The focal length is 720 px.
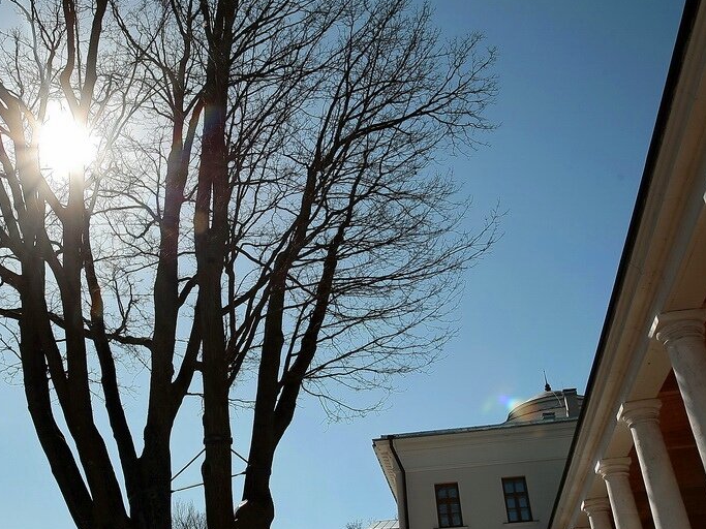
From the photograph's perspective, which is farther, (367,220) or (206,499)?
(367,220)

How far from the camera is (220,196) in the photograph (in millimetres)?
8146

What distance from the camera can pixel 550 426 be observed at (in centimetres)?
2330

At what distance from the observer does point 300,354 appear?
8870 mm

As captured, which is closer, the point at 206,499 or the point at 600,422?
the point at 206,499

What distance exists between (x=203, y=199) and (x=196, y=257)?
0.76m

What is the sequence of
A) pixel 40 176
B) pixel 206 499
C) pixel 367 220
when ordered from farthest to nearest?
pixel 367 220 → pixel 40 176 → pixel 206 499

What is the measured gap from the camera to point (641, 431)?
886 centimetres

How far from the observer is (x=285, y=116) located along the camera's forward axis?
9391mm

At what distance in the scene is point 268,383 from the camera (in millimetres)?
8143

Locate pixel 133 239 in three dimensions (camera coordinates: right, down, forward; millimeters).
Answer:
(-3055, -355, 9708)

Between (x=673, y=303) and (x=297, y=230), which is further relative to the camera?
(x=297, y=230)

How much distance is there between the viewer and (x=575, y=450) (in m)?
12.3

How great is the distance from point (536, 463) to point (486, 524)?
2.52m

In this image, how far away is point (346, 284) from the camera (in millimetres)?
9704

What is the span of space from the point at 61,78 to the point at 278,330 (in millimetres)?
4106

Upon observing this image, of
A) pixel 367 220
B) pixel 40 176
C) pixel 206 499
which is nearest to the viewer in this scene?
pixel 206 499

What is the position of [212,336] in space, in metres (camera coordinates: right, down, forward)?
(-1.52, 0.77, 7.57)

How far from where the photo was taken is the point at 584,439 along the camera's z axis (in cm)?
1156

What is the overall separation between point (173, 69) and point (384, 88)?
2891 millimetres

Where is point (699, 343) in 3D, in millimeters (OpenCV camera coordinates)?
(3198, 740, 7044)

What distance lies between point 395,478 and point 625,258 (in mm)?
18207

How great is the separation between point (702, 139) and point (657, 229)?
1107mm
